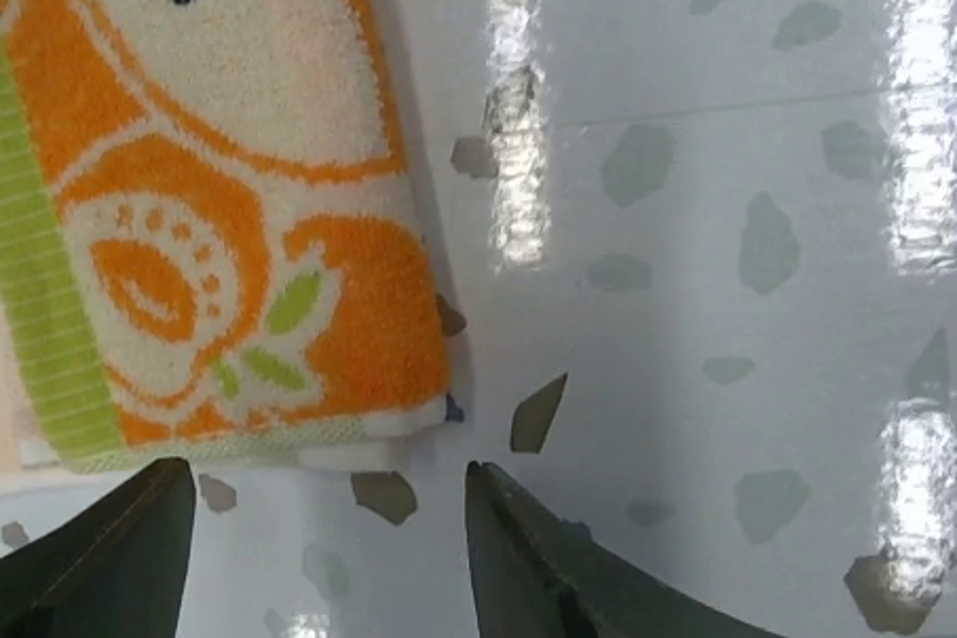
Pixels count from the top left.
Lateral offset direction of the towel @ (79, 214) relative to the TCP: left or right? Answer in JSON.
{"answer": "left"}
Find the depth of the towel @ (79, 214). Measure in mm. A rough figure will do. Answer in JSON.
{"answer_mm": 171}
